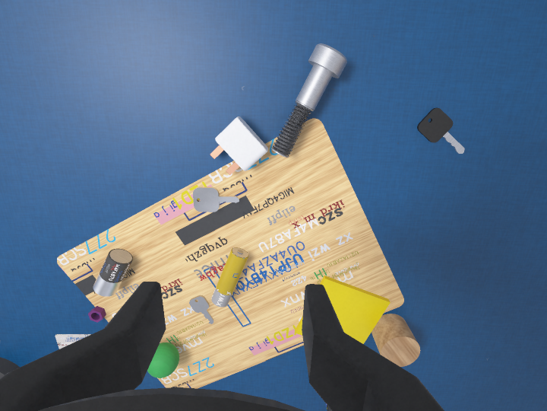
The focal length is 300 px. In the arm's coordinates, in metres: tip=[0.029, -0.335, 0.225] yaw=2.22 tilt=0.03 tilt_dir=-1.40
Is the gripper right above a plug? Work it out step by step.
Plug: at (240, 145)
Going straight down, the gripper lands at: (263, 165)
Gap right in the picture ≈ -0.021 m
Gap up in the picture ≈ 0.024 m
Picture right, in the arm's axes = (cos(yaw), sin(yaw)) = (cos(2.22), sin(2.22)) = (-0.605, 0.797)
Picture up, in the arm's axes = (-sin(yaw), cos(yaw)) = (-0.797, -0.605)
Move = gap right * picture right + gap up * picture up = -0.021 * (-0.605, 0.797) + 0.024 * (-0.797, -0.605) = (-0.006, -0.031) m
Goal = tip + move = (0.029, -0.335) + (-0.006, -0.031) = (0.023, -0.366) m
Distance to move = sqrt((-0.006)^2 + (-0.031)^2) = 0.032 m
Lined up (within 0.02 m)? 0.032 >= 0.02, so no
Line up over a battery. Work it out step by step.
Battery: at (229, 276)
Going straight down, the gripper lands at: (263, 165)
Gap right in the picture ≈ -0.034 m
Gap up in the picture ≈ -0.121 m
Picture right, in the arm's axes = (cos(yaw), sin(yaw)) = (cos(2.22), sin(2.22)) = (-0.605, 0.797)
Picture up, in the arm's axes = (-sin(yaw), cos(yaw)) = (-0.797, -0.605)
Move = gap right * picture right + gap up * picture up = -0.034 * (-0.605, 0.797) + (-0.121) * (-0.797, -0.605) = (0.117, 0.046) m
Goal = tip + move = (0.029, -0.335) + (0.117, 0.046) = (0.146, -0.289) m
Distance to move = sqrt(0.117^2 + 0.046^2) = 0.126 m
Lined up before the move (within 0.02 m)? 0.126 >= 0.02, so no
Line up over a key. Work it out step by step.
Key: at (210, 199)
Going straight down, the gripper lands at: (263, 165)
Gap right in the picture ≈ -0.057 m
Gap up in the picture ≈ -0.038 m
Picture right, in the arm's axes = (cos(yaw), sin(yaw)) = (cos(2.22), sin(2.22)) = (-0.605, 0.797)
Picture up, in the arm's axes = (-sin(yaw), cos(yaw)) = (-0.797, -0.605)
Move = gap right * picture right + gap up * picture up = -0.057 * (-0.605, 0.797) + (-0.038) * (-0.797, -0.605) = (0.065, -0.022) m
Goal = tip + move = (0.029, -0.335) + (0.065, -0.022) = (0.094, -0.357) m
Distance to move = sqrt(0.065^2 + (-0.022)^2) = 0.069 m
Lined up before the move (within 0.02 m)? 0.069 >= 0.02, so no
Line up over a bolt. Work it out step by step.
Bolt: at (310, 94)
Going straight down, the gripper lands at: (263, 165)
Gap right in the picture ≈ 0.041 m
Gap up in the picture ≈ 0.071 m
Picture right, in the arm's axes = (cos(yaw), sin(yaw)) = (cos(2.22), sin(2.22)) = (-0.605, 0.797)
Picture up, in the arm's axes = (-sin(yaw), cos(yaw)) = (-0.797, -0.605)
Move = gap right * picture right + gap up * picture up = 0.041 * (-0.605, 0.797) + 0.071 * (-0.797, -0.605) = (-0.081, -0.010) m
Goal = tip + move = (0.029, -0.335) + (-0.081, -0.010) = (-0.052, -0.345) m
Distance to move = sqrt((-0.081)^2 + (-0.010)^2) = 0.082 m
Lined up before the move (within 0.02 m)? 0.082 >= 0.02, so no
